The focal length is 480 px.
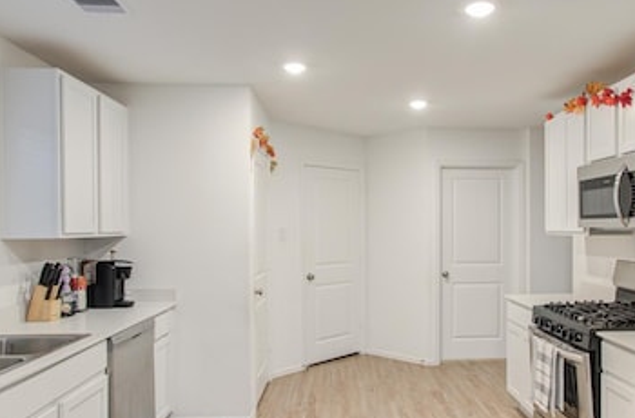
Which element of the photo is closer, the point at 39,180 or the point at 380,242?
the point at 39,180

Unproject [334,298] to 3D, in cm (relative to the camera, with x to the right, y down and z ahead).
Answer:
(21, 100, 527)

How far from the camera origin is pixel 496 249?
5.08 meters

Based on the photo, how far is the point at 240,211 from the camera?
141 inches

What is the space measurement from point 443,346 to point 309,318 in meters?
1.48

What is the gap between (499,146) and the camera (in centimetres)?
510

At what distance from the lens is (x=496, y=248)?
509 centimetres

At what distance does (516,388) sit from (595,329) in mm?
1381

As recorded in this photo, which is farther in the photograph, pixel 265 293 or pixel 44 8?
pixel 265 293

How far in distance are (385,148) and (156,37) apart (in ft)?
10.3

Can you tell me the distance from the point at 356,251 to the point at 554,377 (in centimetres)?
299

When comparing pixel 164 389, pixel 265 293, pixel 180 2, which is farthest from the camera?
pixel 265 293

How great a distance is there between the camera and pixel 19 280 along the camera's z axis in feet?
9.66

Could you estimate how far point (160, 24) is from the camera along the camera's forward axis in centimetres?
260

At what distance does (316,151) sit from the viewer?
5137 mm

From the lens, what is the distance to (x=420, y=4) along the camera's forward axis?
2.25m

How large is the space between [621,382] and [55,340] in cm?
278

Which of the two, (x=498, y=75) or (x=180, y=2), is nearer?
(x=180, y=2)

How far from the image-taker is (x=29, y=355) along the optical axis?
7.46 feet

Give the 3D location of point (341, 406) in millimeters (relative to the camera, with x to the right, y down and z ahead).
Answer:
(214, 1614, 3863)

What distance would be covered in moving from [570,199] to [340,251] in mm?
2597

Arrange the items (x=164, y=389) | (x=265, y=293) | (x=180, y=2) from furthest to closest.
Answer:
(x=265, y=293) → (x=164, y=389) → (x=180, y=2)

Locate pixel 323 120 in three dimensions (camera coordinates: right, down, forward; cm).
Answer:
(9, -85, 481)
